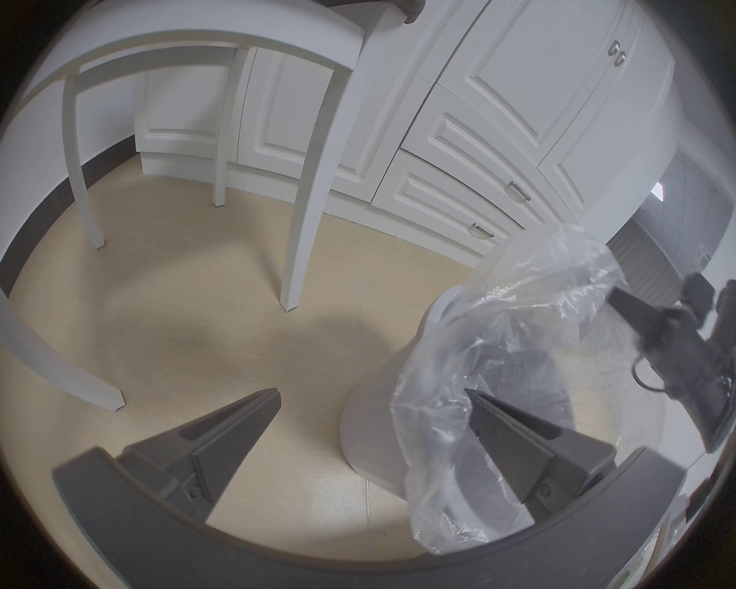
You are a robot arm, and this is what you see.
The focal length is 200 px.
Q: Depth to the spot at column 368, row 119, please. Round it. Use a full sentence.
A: The depth of the spot at column 368, row 119 is 15 inches.
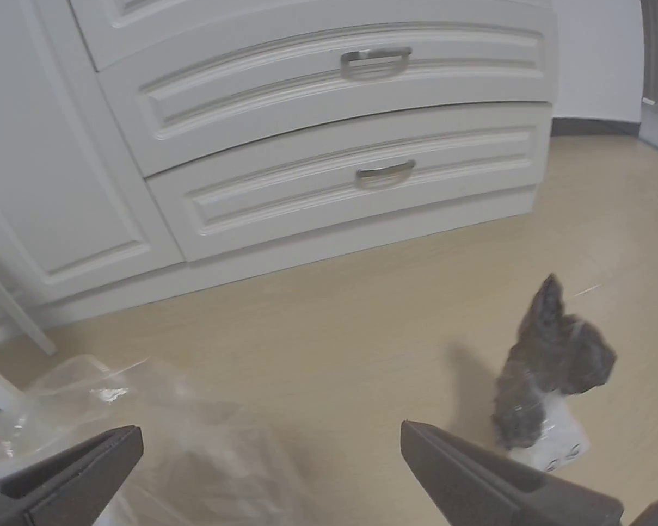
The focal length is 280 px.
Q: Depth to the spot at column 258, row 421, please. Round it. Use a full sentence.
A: The depth of the spot at column 258, row 421 is 13 inches.
